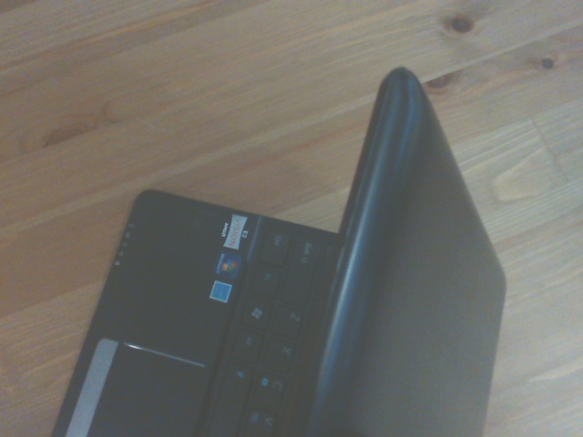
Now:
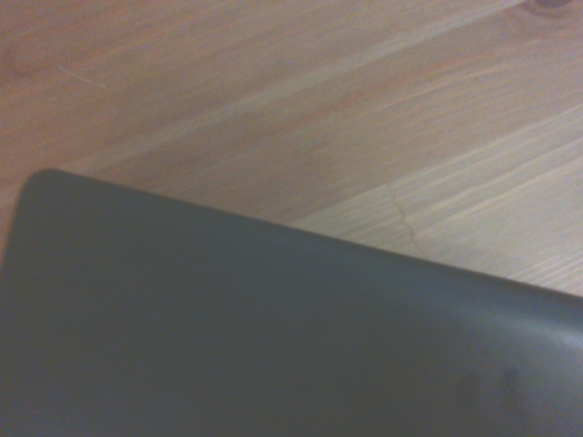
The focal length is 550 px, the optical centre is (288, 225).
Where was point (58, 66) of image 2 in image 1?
[135, 117]
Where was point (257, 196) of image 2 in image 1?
[255, 197]
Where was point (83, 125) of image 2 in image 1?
[150, 153]
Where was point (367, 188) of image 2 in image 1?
[321, 194]
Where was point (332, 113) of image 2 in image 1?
[301, 149]
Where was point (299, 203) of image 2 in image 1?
[280, 202]
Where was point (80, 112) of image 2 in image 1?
[149, 145]
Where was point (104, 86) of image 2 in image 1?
[163, 130]
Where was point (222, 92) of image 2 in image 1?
[235, 135]
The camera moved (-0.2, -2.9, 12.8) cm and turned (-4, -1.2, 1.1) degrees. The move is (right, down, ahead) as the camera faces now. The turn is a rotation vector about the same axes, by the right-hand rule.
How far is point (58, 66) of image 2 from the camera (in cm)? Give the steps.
Match in image 1: (135, 117)
Lens distortion: small
With the camera's turn undone = (135, 117) rotated by (4, 1.2, -1.1) degrees = (143, 80)
Shift in x = 143 - 58 = 85 px
Pixels from centre = 143 - 288 = -145 px
Depth = (focal length · move right - pixels from centre · move ahead) / shift = (550 · (-0.2) - (-145) · 12.8) / 85 = (-110 - (-1856)) / 85 = 1746 / 85 = 20.5 cm
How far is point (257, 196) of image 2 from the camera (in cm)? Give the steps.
Match in image 1: (255, 197)
Lens distortion: small
With the camera's turn undone = (255, 197) rotated by (4, 1.2, -1.1) degrees = (265, 159)
Shift in y = 159 - 196 = -37 px
Pixels from centre = 159 - 225 = -66 px
Depth = (focal length · move down - pixels from centre · move ahead) / shift = (550 · (-2.9) - (-66) · 12.8) / (-37) = (-1595 - (-844.8)) / (-37) = -750.2 / (-37) = 20.3 cm
